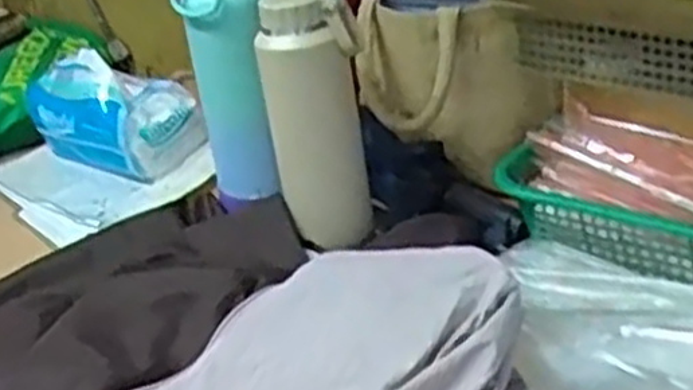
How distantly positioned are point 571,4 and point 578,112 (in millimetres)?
110

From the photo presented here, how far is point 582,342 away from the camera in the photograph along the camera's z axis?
68.4cm

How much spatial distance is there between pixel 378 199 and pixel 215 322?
0.262 meters

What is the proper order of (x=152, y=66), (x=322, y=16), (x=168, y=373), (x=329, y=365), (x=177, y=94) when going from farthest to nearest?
1. (x=152, y=66)
2. (x=177, y=94)
3. (x=322, y=16)
4. (x=168, y=373)
5. (x=329, y=365)

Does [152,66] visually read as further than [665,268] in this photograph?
Yes

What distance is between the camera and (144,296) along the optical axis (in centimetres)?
75.0

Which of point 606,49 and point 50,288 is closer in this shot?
point 606,49

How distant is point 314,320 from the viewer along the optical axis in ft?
2.202

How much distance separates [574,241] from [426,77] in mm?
201

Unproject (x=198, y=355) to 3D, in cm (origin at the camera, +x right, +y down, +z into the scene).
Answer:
(-10.6, 11.5, 69.6)

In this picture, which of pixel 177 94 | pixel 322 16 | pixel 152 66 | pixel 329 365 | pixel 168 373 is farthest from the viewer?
pixel 152 66

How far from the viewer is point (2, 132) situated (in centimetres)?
132.2

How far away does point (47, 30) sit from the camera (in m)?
1.502

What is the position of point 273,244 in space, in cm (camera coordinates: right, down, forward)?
(-6.0, 4.0, 79.7)

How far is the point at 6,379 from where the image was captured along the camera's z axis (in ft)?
2.307

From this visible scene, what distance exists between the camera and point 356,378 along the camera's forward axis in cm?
60.6

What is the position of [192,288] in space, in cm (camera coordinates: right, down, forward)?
(-11.9, 7.2, 75.3)

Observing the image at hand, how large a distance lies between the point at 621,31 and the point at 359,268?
0.250 m

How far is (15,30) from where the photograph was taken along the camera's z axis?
1.483m

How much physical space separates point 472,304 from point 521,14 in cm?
23.9

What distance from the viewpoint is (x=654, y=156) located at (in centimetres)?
74.6

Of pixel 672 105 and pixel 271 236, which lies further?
pixel 271 236

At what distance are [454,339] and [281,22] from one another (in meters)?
0.296
